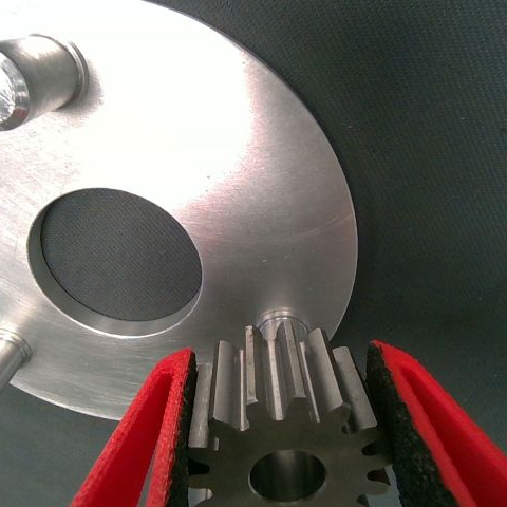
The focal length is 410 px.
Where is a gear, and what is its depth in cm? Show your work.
Pixel: (284, 432)
Endpoints: (193, 414), (372, 412)
Apparent size = sqrt((372 - 193)**2 + (414 - 412)**2) = 179 px
Actual size ~ 3.4 cm
Depth = focal length * actual size / apparent size = 410 * 3.4 / 179 = 7.8 cm
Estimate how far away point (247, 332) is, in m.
0.09
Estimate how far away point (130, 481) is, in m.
0.07
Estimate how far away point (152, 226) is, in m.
0.12
